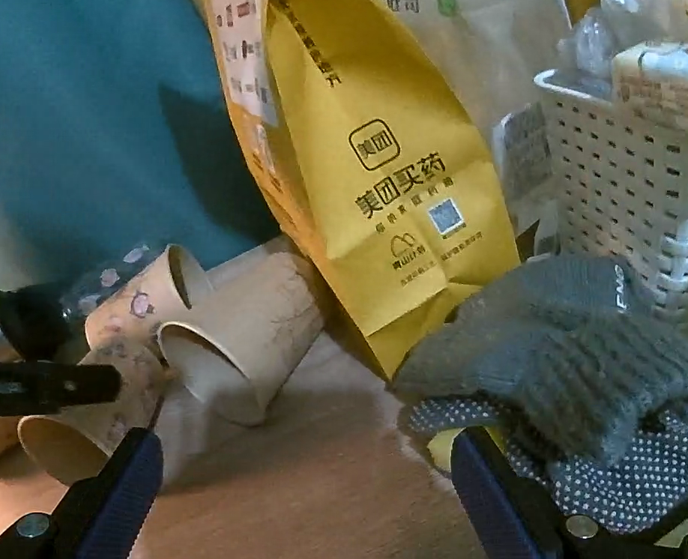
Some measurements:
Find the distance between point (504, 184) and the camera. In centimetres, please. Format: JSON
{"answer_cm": 22.4}
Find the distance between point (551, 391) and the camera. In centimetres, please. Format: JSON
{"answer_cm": 12.7}
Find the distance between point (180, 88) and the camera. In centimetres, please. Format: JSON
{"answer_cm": 33.4}
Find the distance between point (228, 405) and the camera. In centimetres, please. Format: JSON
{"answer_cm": 25.2}
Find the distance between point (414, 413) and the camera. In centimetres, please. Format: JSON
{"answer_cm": 18.8}
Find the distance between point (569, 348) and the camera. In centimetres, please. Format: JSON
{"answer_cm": 13.0}
